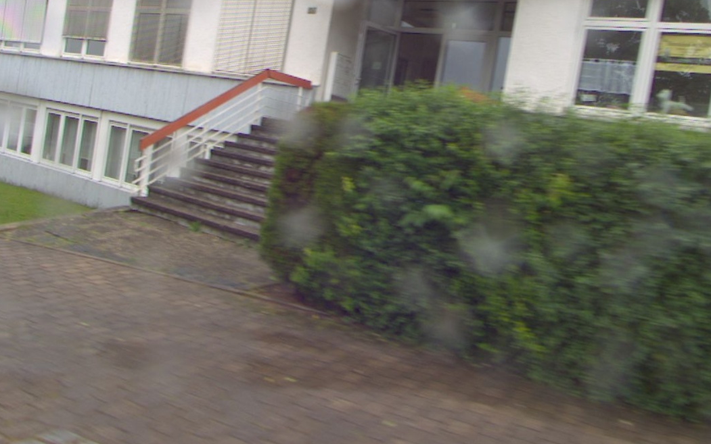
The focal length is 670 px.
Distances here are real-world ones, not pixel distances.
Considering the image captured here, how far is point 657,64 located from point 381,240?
21.5 feet

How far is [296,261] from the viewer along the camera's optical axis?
6426 millimetres

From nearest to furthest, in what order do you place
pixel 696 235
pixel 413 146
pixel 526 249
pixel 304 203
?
1. pixel 696 235
2. pixel 526 249
3. pixel 413 146
4. pixel 304 203

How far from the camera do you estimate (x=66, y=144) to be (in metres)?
19.0

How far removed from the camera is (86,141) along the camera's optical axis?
18436 mm

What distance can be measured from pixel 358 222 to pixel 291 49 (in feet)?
28.9

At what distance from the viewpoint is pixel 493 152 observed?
553 cm

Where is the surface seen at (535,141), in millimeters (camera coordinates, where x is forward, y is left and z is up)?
(5487, -1461, 634)

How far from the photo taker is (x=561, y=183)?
5069mm

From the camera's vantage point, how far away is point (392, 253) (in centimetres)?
594

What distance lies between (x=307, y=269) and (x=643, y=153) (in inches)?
119

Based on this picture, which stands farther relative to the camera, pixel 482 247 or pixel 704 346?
pixel 482 247

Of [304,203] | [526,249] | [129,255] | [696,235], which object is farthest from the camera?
[129,255]

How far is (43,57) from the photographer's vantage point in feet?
63.1

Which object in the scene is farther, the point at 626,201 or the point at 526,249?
the point at 526,249

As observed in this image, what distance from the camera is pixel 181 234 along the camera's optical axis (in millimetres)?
9067

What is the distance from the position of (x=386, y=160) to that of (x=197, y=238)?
160 inches

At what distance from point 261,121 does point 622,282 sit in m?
8.49

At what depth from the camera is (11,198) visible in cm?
1572

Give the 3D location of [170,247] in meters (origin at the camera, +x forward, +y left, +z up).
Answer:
(8.28, 2.32, -0.30)

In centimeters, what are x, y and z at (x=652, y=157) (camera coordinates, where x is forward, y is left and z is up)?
(504, -220, 47)

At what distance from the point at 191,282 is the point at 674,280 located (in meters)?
4.54

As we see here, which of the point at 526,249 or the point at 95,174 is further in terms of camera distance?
the point at 95,174
